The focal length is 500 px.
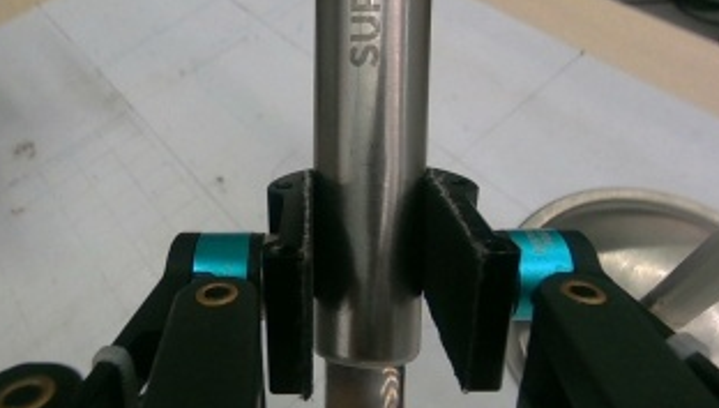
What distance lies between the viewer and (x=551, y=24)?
37.3 cm

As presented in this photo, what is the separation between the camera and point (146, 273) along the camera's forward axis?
28.0 cm

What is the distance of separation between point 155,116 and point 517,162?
0.812 ft

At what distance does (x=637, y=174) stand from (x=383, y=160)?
0.253 meters

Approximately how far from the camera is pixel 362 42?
0.300 ft

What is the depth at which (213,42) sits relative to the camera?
1.280ft

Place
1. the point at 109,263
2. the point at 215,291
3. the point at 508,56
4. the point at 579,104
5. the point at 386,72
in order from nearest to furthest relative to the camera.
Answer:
the point at 215,291 → the point at 386,72 → the point at 109,263 → the point at 579,104 → the point at 508,56

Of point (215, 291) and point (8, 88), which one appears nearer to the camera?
point (215, 291)

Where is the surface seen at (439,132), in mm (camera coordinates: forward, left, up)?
(323, -49, 46)

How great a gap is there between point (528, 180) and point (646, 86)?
11.1cm

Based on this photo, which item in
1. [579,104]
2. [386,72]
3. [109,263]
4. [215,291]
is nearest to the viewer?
[215,291]

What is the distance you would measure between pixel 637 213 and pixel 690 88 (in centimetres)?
11.1

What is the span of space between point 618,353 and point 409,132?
51 mm

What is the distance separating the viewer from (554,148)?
1.019ft

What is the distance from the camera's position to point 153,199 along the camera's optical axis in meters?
0.309

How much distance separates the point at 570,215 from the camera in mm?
280

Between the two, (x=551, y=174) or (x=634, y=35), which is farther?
(x=634, y=35)

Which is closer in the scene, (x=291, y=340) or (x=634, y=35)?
(x=291, y=340)

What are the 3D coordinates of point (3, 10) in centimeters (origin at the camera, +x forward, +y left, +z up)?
(46.2, 35.4, 19.3)

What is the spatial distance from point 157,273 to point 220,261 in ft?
0.745

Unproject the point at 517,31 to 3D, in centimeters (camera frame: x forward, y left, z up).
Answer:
(37.1, -11.3, 12.5)

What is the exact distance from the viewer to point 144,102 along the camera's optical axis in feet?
1.174

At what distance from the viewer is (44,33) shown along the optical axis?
16.35 inches
